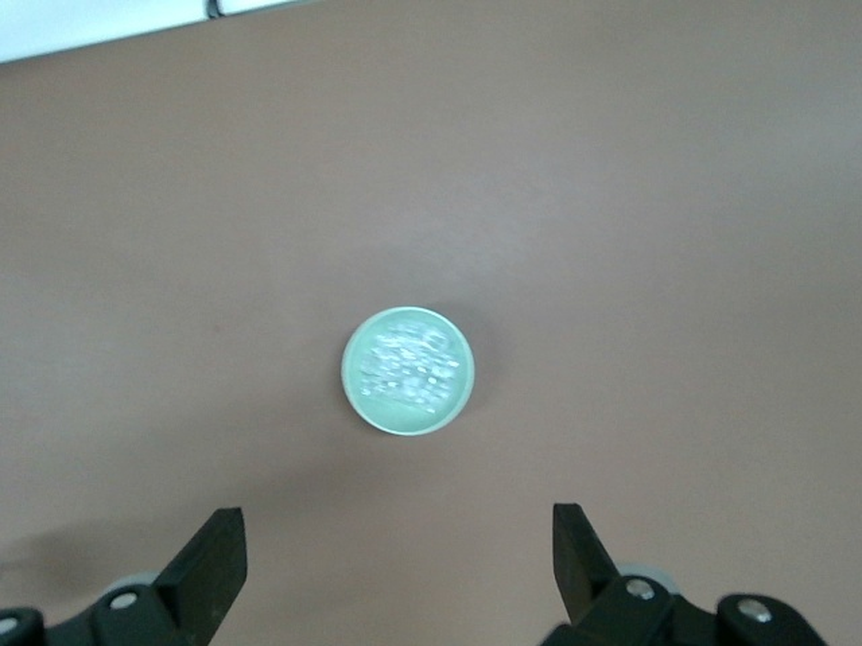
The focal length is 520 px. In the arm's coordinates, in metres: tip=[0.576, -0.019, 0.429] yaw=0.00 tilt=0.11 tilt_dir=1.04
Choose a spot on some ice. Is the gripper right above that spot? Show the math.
Ice: pixel (407, 366)
Where the gripper would land: (400, 372)
Error right in the picture ≈ 0.008 m
Error up in the picture ≈ 0.007 m
Picture right, in the arm's axes = (cos(yaw), sin(yaw)) = (cos(0.00), sin(0.00)) = (1.000, 0.000)
Picture up, in the arm's axes = (-sin(yaw), cos(yaw)) = (0.000, 1.000)
Move = error right · picture right + error up · picture up = 0.008 · (1.000, 0.000) + 0.007 · (0.000, 1.000) = (0.008, 0.007) m
New position = tip + move = (0.576, -0.019) + (0.008, 0.007) = (0.584, -0.012) m
Distance to move = √(0.008² + 0.007²) = 0.011 m
Lined up (within 0.02 m)? 0.011 < 0.02, so yes
